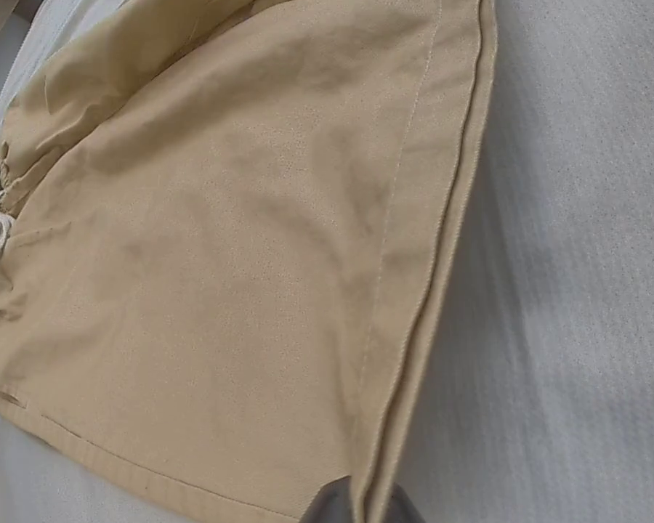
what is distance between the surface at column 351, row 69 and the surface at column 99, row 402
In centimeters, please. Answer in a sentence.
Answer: distance from the surface at column 351, row 69 to the surface at column 99, row 402 is roughly 20.8 centimeters
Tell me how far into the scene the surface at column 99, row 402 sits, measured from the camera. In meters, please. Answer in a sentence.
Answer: In camera coordinates, the surface at column 99, row 402 has a depth of 0.183 meters.
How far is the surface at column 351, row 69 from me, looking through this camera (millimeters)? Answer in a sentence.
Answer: From the lens, the surface at column 351, row 69 is about 145 millimeters away.
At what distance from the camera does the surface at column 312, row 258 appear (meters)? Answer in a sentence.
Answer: The surface at column 312, row 258 has a depth from the camera of 0.135 meters.
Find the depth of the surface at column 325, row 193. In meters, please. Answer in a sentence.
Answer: The z-distance from the camera to the surface at column 325, row 193 is 0.138 meters.
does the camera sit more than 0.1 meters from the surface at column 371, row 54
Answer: Yes.
